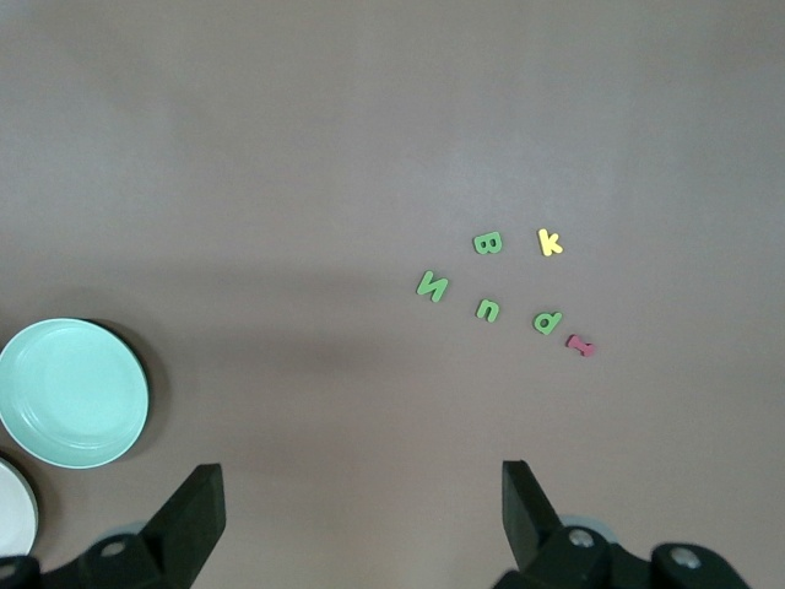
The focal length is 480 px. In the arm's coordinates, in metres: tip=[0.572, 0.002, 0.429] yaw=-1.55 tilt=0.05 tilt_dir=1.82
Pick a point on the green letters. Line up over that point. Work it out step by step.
Green letters: pixel (492, 308)
Where the gripper would land: (401, 299)
Offset right in the image ≈ 0.113 m
Offset up in the image ≈ -0.012 m
Image right, in the arm's axes = (cos(yaw), sin(yaw)) = (cos(-1.55), sin(-1.55)) = (0.021, -1.000)
Image up, in the arm's axes = (-sin(yaw), cos(yaw)) = (1.000, 0.021)
Move = offset right · image right + offset up · image up = 0.113 · (0.021, -1.000) + (-0.012) · (1.000, 0.021) = (-0.010, -0.113) m
New position = tip + move = (0.572, 0.002) + (-0.010, -0.113) = (0.562, -0.111) m
Distance to move = √((-0.010)² + (-0.113)²) = 0.113 m
Already lined up (within 0.02 m)? 0.113 ≥ 0.02, so no
